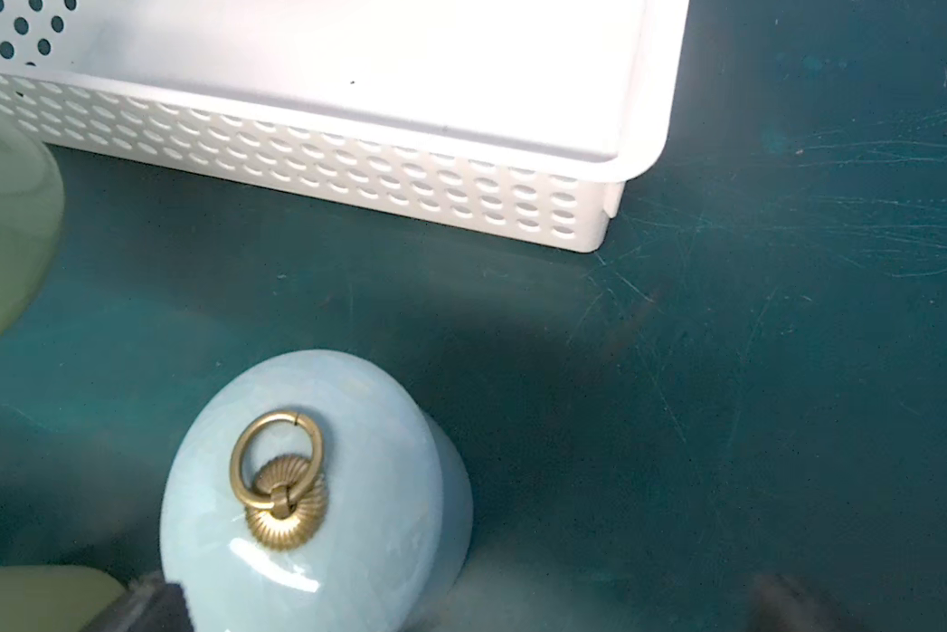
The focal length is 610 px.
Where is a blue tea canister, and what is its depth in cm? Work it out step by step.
Location: (316, 499)
Opposite edges: (206, 405), (400, 630)
Apparent span = √((400 − 206)² + (630 − 405)²) = 297 px
Real span ≈ 8.2 cm
Distance = focal length × real span ÷ apparent span = 610 × 8.2 ÷ 297 = 16.8 cm
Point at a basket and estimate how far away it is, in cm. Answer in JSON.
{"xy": [442, 76], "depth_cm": 32.4}
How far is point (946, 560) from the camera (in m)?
0.221
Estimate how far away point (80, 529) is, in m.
0.262
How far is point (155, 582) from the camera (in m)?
0.091
